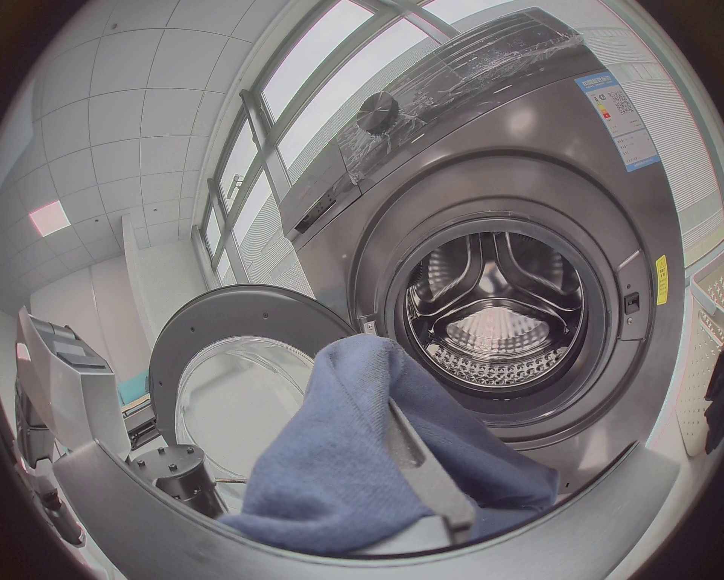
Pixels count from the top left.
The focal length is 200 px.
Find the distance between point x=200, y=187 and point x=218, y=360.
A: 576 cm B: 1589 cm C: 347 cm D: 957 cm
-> C
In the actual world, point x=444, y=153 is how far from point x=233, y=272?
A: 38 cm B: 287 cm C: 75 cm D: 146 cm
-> B
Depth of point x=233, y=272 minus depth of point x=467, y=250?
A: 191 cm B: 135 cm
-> A
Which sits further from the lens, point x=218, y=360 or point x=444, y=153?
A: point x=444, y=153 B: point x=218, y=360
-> B
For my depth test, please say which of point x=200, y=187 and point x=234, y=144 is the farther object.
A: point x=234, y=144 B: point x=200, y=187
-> B
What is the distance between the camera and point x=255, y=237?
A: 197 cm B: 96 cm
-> A
